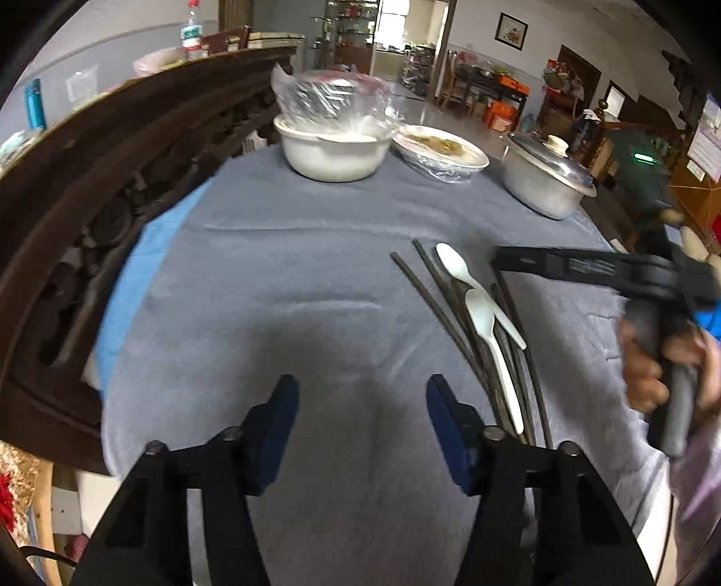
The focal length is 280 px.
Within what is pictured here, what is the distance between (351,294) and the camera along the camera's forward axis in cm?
26.8

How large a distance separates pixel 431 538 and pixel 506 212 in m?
0.471

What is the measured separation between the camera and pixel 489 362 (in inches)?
9.48

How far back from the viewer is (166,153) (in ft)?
0.871

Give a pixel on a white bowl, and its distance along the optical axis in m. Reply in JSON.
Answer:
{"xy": [333, 153], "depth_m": 0.349}

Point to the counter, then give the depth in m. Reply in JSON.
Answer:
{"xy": [271, 288], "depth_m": 0.261}

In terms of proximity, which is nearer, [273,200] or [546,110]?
[273,200]

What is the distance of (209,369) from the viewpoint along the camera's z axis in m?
0.207

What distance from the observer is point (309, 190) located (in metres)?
0.364

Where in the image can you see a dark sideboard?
[90, 180]

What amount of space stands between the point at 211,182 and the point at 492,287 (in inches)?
17.08

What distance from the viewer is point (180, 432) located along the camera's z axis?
0.172 metres

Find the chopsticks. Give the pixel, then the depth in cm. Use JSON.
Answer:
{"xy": [444, 310], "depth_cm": 27.0}

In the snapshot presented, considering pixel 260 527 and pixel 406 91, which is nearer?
pixel 260 527

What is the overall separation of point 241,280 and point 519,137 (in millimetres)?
529

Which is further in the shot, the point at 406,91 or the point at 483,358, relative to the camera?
the point at 406,91

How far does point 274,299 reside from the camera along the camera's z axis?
0.254 m

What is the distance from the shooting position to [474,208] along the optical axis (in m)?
0.394

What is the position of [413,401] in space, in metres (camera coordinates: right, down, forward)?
(0.043, 0.075, 0.214)

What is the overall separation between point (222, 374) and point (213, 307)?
0.233 feet

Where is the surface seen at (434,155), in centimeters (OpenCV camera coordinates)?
(13.4, -27.9, 43.3)
